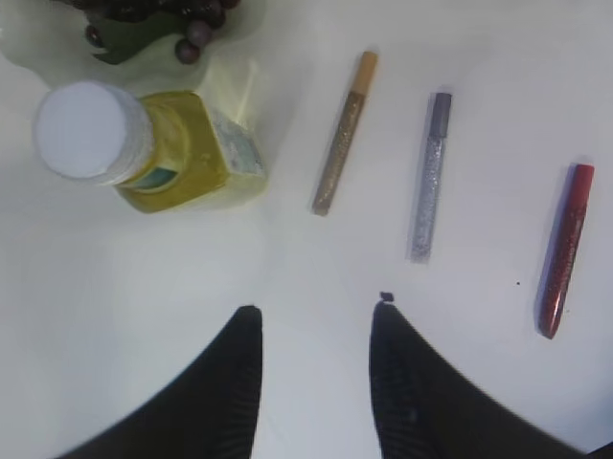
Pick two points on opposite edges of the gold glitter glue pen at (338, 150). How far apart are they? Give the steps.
Physical size ≈ 13.1 cm
Edge pixels: (318, 214), (371, 52)
Apparent size = √((371 - 318)² + (214 - 52)²) = 170 px
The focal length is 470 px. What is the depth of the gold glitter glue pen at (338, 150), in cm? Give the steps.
Distance = focal length × physical size / apparent size = 470 × 13.1 / 170 = 36.2 cm
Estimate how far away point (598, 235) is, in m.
0.353
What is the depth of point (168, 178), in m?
0.229
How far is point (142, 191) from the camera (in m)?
0.239
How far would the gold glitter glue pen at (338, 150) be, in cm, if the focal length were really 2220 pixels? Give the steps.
Distance = focal length × physical size / apparent size = 2220 × 13.1 / 170 = 171.1 cm
